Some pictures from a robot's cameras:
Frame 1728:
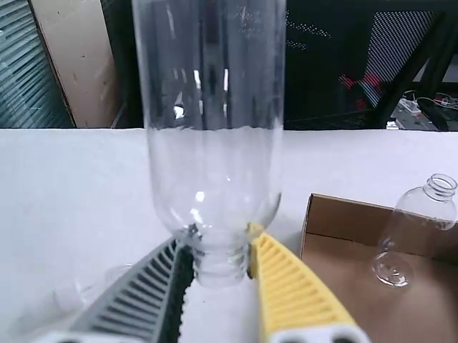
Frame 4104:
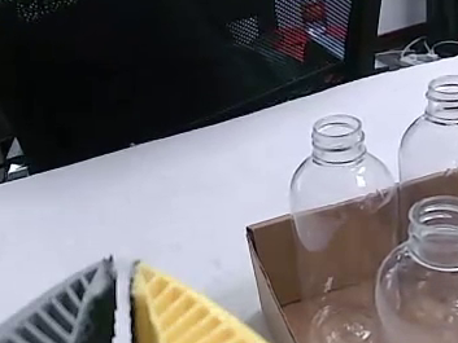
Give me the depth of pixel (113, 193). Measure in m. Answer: ~0.463 m
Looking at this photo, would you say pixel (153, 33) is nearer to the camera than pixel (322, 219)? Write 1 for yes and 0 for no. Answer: 0
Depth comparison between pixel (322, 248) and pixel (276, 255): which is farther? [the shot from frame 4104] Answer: pixel (276, 255)
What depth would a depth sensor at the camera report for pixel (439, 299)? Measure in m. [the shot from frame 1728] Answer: ~0.293 m
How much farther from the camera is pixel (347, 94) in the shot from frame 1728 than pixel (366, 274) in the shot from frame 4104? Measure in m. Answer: 0.403 m
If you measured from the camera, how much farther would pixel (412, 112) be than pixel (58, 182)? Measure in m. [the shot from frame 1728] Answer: ~1.631 m
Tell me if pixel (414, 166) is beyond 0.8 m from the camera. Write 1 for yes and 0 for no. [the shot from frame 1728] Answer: 0
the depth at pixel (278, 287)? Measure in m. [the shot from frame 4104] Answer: ~0.314 m
